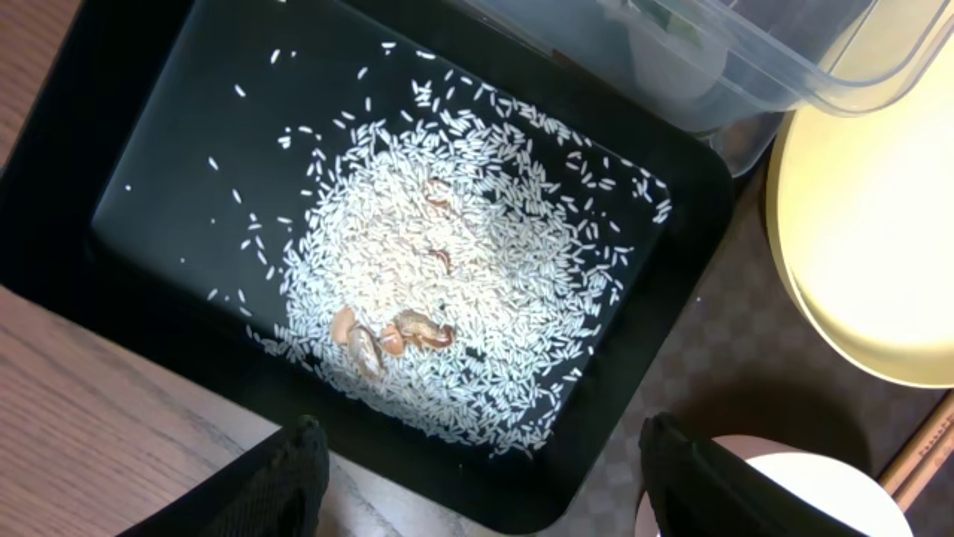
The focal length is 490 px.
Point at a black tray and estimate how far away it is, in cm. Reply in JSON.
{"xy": [166, 136], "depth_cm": 23.0}
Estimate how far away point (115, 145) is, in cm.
22.6
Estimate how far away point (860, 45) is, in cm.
15.4
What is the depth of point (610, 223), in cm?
23.9
